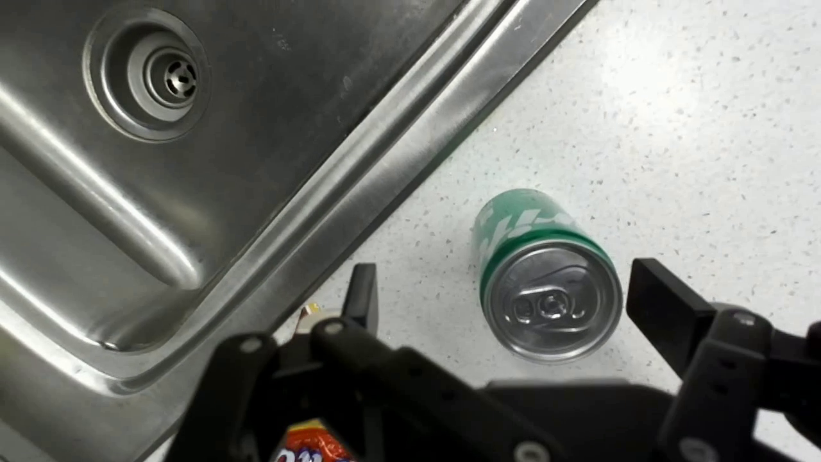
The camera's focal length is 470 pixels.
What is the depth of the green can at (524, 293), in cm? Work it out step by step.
Actual size: about 5.3 cm
Edge pixels: (491, 326), (586, 233)
Size in the image = sqrt((586 - 491)^2 + (326 - 233)^2) = 133 px
Depth = focal length * actual size / size in the image = 470 * 5.3 / 133 = 18.7 cm
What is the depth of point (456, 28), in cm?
26.1
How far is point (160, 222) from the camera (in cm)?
42.8
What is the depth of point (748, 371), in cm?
8.6
